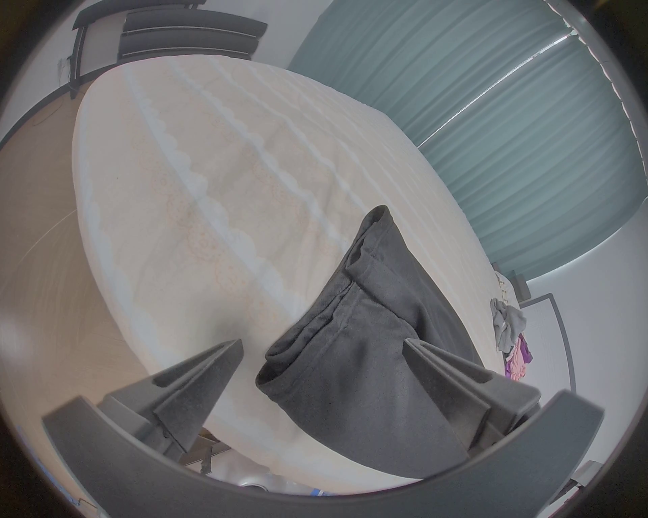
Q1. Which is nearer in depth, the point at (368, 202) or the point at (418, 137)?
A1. the point at (368, 202)

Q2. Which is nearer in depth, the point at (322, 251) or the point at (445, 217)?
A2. the point at (322, 251)

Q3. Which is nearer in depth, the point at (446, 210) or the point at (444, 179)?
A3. the point at (446, 210)

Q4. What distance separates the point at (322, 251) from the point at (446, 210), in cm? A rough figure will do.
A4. 62 cm

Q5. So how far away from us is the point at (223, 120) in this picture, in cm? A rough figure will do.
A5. 14 cm

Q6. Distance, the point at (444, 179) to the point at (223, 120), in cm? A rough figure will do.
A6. 166 cm

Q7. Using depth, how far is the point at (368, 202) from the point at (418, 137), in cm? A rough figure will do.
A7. 151 cm

